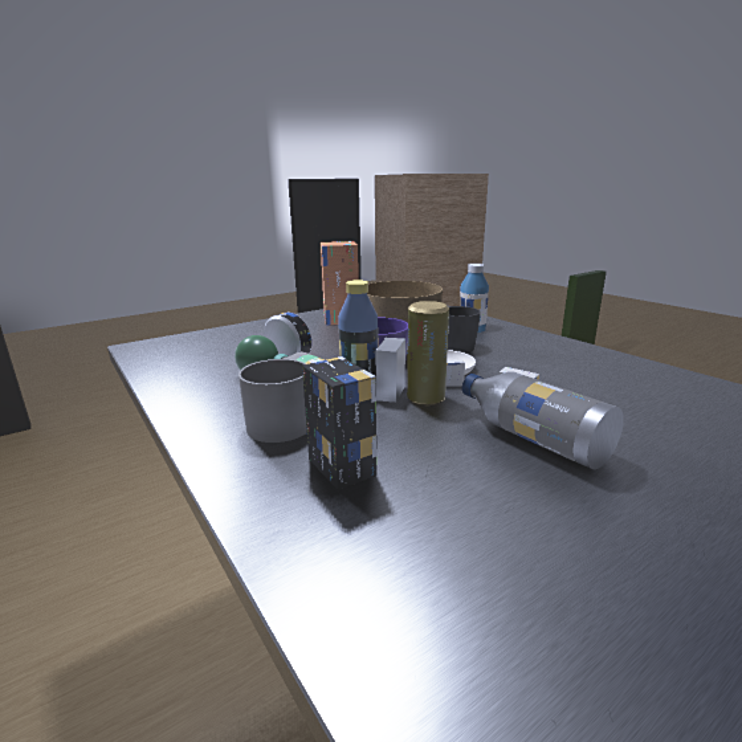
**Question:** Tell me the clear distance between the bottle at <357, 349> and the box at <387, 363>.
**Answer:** 0.9 centimeters

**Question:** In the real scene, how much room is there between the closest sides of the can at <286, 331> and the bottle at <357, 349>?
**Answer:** 9.3 centimeters

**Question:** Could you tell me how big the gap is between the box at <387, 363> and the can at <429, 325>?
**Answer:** 1.1 centimeters

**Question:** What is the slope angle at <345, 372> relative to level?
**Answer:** 0 degrees

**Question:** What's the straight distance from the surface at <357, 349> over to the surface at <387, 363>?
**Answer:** 5.0 centimeters

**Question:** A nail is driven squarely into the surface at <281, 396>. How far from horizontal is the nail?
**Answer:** 0 degrees

